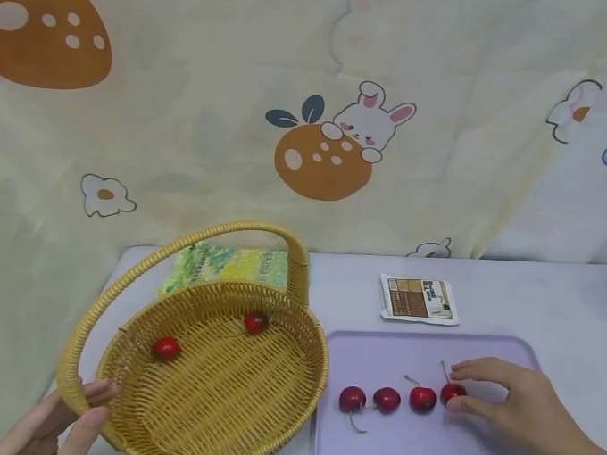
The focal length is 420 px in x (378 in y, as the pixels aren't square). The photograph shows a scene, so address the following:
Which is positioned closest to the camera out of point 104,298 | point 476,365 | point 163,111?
point 104,298

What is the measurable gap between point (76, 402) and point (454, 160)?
50.4cm

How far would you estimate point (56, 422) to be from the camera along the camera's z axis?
0.382 meters

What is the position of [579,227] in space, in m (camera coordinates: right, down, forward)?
(0.452, -0.001, 0.639)

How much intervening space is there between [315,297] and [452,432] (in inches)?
11.13

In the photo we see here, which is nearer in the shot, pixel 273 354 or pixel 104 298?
pixel 104 298

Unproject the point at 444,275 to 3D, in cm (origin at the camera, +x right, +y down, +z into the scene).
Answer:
(23.4, 8.8, 66.9)

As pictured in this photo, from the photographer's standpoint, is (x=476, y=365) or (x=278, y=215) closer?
(x=476, y=365)

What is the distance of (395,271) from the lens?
26.93 inches

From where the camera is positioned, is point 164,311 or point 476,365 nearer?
point 476,365

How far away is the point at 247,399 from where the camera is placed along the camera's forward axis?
0.522m

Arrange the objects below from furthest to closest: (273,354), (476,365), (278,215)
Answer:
(278,215) → (273,354) → (476,365)

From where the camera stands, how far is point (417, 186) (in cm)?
58.2

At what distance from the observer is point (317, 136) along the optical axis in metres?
0.527

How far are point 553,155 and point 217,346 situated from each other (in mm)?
545

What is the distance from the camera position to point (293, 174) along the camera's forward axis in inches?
22.90

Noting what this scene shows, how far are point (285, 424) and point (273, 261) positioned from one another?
0.879ft

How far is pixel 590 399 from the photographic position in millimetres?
509

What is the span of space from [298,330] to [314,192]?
216 mm

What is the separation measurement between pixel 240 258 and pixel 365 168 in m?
0.265

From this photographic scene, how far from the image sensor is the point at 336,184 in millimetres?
577

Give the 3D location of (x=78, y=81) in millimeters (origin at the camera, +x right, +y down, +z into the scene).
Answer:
(-243, -177, 488)

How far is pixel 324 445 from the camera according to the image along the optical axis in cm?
47.4
